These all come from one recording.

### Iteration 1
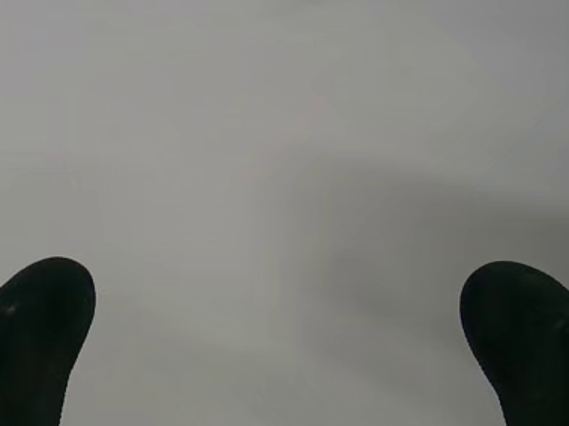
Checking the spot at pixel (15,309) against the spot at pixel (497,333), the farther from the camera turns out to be the spot at pixel (497,333).
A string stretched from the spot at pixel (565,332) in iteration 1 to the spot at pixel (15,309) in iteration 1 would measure 0.07 meters.
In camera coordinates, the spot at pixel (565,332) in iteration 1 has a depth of 0.08 meters.

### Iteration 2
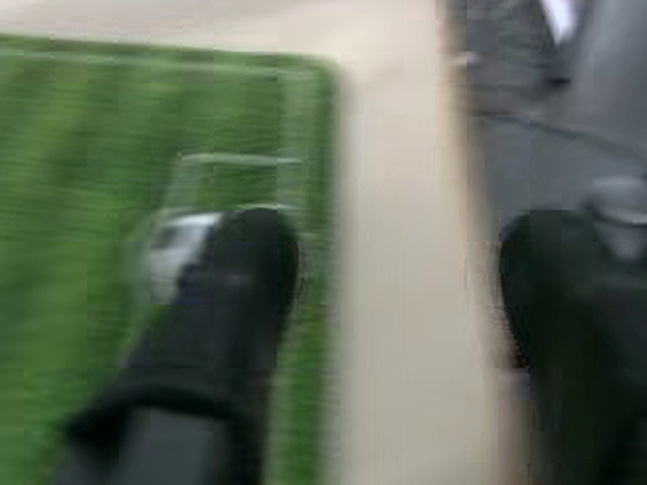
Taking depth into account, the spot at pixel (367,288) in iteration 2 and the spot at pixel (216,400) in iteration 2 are 0.11 meters apart.
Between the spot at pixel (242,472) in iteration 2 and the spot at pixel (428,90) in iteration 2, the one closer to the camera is the spot at pixel (242,472) in iteration 2.
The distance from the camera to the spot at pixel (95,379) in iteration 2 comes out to 0.17 meters.
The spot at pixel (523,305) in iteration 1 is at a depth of 0.09 meters.
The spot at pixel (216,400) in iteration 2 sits 0.08 meters from the camera.
